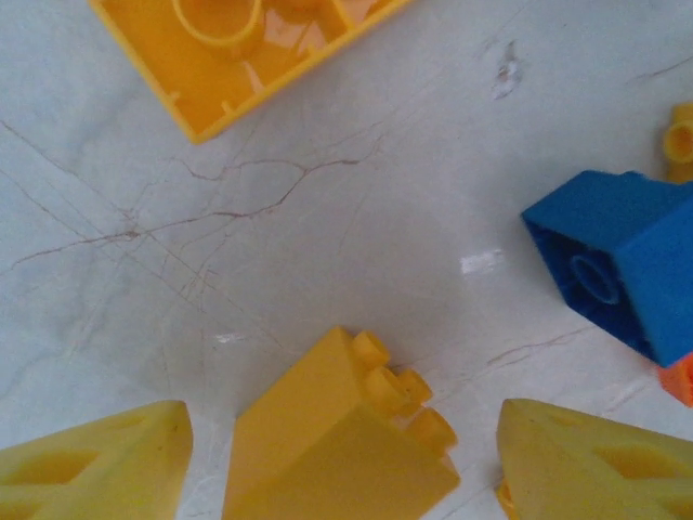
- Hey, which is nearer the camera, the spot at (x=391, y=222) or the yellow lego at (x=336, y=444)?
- The yellow lego at (x=336, y=444).
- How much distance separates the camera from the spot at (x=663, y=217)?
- 0.075 metres.
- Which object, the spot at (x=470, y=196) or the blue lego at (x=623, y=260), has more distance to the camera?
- The spot at (x=470, y=196).
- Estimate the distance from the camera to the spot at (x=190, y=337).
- 0.102 metres.
